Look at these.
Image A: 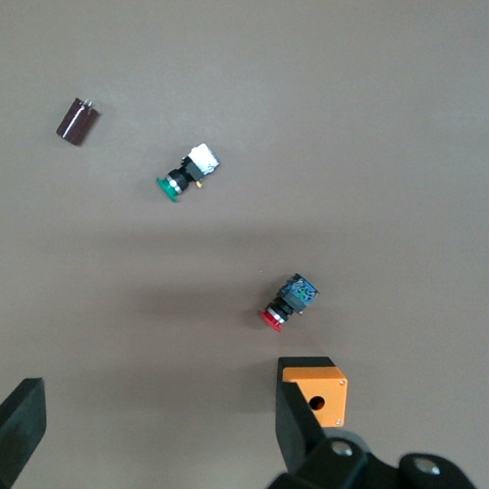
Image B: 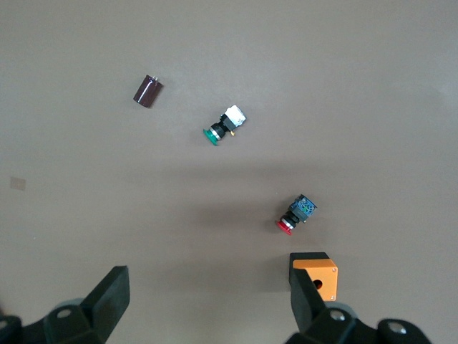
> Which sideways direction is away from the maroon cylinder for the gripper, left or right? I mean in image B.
right
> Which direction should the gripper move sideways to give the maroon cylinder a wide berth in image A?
right
